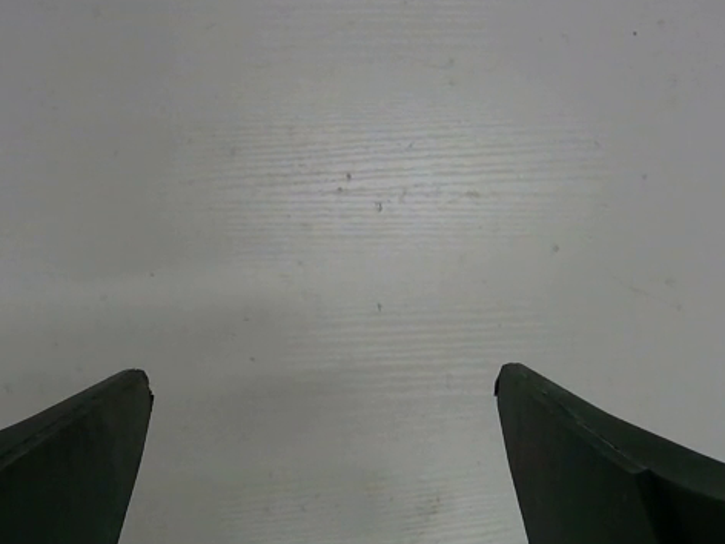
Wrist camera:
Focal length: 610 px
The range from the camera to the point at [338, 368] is 26.6 cm.
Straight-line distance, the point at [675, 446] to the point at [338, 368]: 18.6 cm.
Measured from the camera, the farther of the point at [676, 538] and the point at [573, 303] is the point at [573, 303].
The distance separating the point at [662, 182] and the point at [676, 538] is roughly 25.6 cm.
